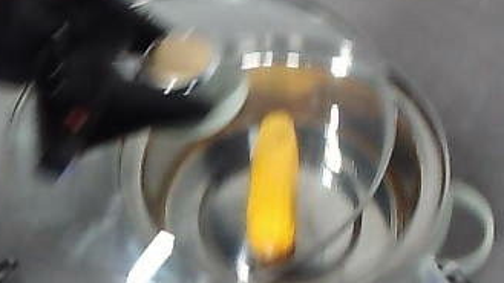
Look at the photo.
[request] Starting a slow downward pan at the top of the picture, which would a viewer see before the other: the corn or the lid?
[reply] The lid.
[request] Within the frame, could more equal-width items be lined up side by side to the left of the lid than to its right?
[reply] Yes.
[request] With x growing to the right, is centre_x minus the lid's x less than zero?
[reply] Yes.
